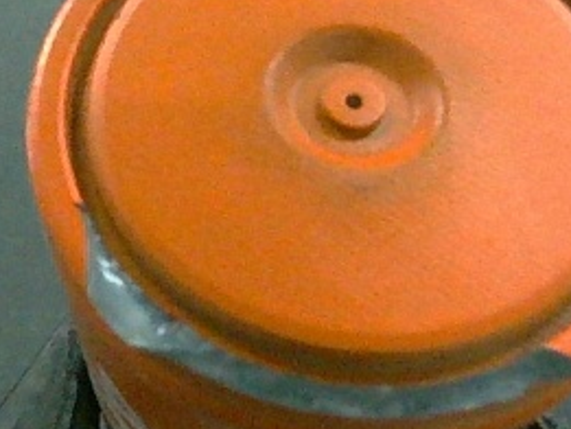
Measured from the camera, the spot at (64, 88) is 6.4 centimetres away.
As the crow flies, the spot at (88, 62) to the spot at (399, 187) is 2.4 centimetres.
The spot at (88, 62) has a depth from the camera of 6.4 centimetres.
